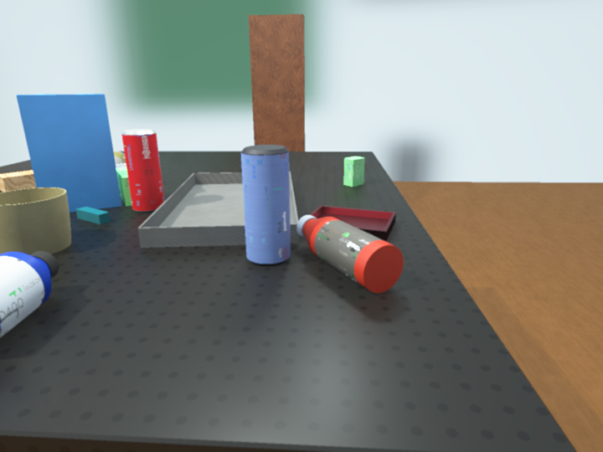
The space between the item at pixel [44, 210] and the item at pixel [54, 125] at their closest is 117 mm.
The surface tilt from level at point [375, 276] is 90 deg.
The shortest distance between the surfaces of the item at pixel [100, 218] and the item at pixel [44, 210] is 61 mm.
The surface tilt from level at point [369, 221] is 1 deg.
